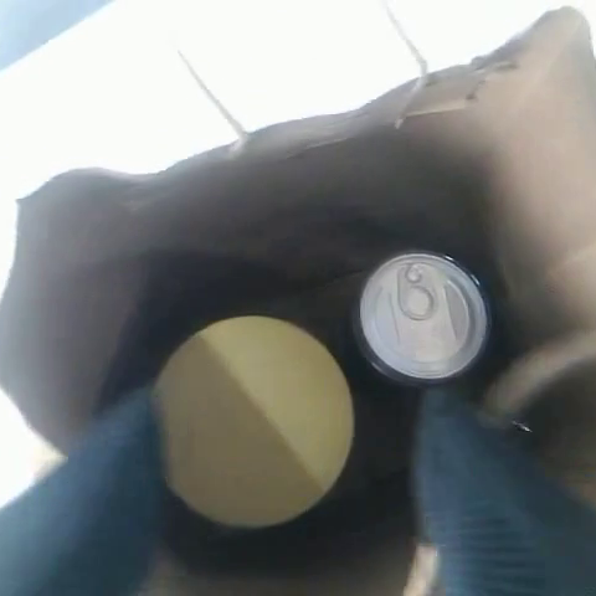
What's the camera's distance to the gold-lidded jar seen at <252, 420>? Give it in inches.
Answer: 10.8 inches
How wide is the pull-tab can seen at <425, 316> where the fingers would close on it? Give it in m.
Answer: 0.070 metres
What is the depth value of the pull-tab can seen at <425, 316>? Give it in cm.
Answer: 32.6 centimetres
